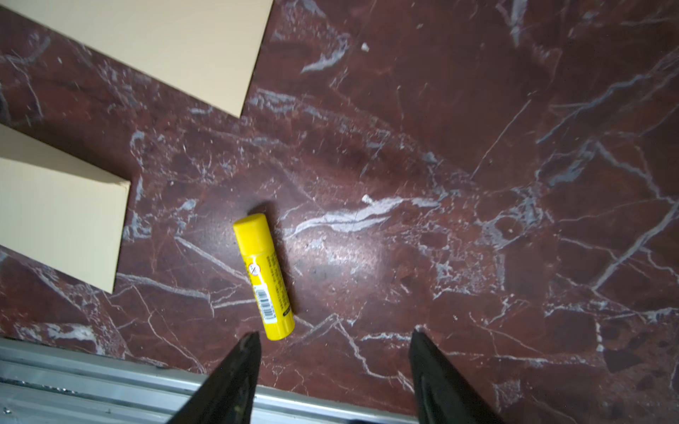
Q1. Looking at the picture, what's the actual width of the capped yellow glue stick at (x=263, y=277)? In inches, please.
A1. Close to 1.0 in.

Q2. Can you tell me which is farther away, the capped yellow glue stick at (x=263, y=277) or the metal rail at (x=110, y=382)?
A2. I'd go with the metal rail.

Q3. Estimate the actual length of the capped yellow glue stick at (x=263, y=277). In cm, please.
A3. It's 10.1 cm long.

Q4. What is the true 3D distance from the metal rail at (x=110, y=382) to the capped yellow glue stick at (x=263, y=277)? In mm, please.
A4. It's about 238 mm.

